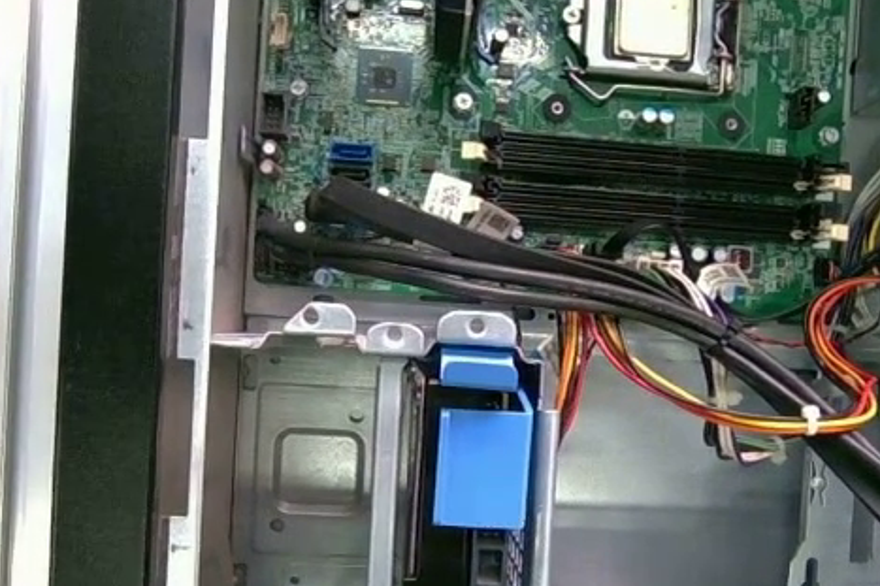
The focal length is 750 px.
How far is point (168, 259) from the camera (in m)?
0.143
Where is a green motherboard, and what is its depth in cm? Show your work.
Location: (355, 72)
Endpoints: (262, 53), (848, 53)
Span in the image = 848 - 262 = 586 px
Actual span ~ 24.7 cm
Depth = focal length * actual span / span in the image = 750 * 24.7 / 586 = 31.6 cm
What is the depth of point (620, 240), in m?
0.287
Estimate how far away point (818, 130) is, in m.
0.316
